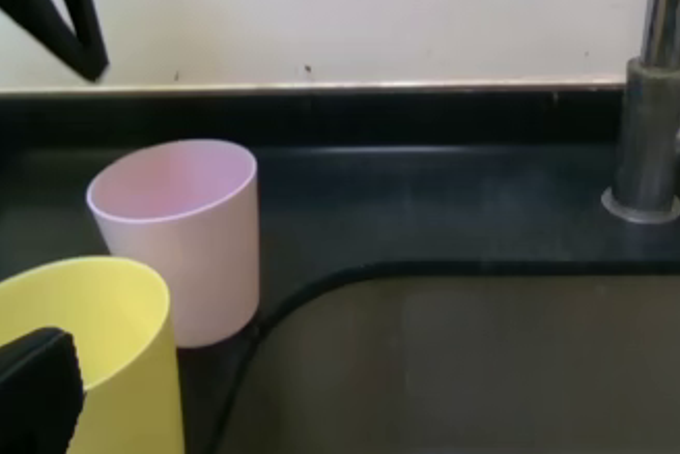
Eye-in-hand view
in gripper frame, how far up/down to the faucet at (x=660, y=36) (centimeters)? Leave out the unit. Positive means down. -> 5.2
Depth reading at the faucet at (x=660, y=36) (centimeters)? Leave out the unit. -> 38.4
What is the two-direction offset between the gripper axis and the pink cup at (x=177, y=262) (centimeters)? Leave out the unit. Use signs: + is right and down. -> (-10.5, 11.2)
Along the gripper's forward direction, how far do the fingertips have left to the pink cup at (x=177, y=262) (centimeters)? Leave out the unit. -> 16.8
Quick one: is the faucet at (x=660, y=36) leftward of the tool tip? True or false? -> False
